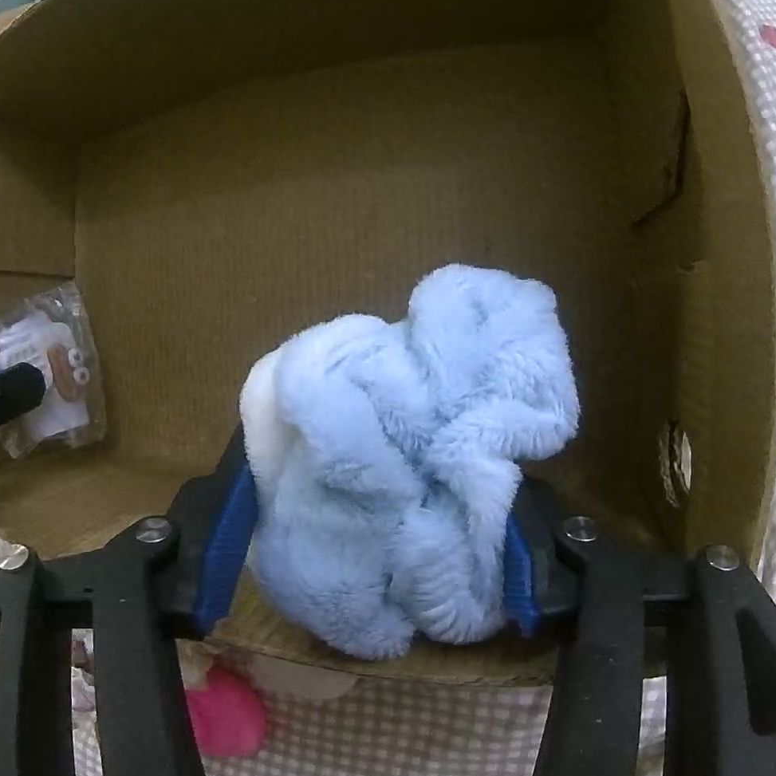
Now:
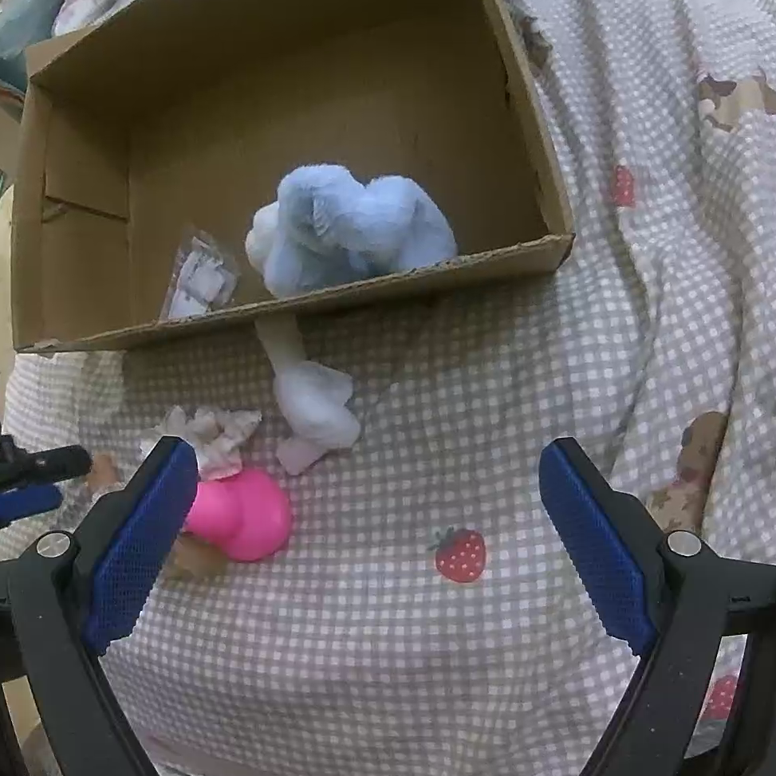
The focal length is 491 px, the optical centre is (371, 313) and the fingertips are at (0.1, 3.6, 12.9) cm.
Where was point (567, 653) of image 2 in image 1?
out of view
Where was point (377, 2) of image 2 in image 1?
[464, 12]
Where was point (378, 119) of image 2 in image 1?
[432, 208]
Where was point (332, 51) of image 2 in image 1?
[376, 74]
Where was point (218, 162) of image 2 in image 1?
[193, 225]
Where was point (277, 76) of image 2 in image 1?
[290, 101]
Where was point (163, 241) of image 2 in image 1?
[110, 332]
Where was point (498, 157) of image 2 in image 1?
[612, 313]
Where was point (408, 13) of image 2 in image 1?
[504, 33]
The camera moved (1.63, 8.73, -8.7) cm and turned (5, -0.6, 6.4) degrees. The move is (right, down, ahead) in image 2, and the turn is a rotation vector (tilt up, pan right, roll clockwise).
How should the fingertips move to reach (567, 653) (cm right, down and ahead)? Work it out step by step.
Match in image 1: out of view, so can't triangulate
Estimated depth ≈ 14.0 cm
Right of the camera ≈ 7.3 cm
Down from the camera ≈ 12.7 cm
From the fingertips = (right, down, depth) − fingertips = (7.3, 12.7, 14.0) − (0.1, 3.6, 12.9) = (7.2, 9.1, 1.1) cm
If I closed now, would that point be between the fingertips? no
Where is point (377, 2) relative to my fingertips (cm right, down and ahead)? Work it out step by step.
Match in image 1: (464, 12)
Lens distortion: too large to triangulate
Estimated depth ≈ 24.7 cm
Right of the camera ≈ 0.4 cm
Down from the camera ≈ -18.3 cm
From the fingertips = (right, down, depth) − fingertips = (0.4, -18.3, 24.7) − (0.1, 3.6, 12.9) = (0.3, -21.9, 11.8) cm
If I closed now, would that point be between the fingertips? no
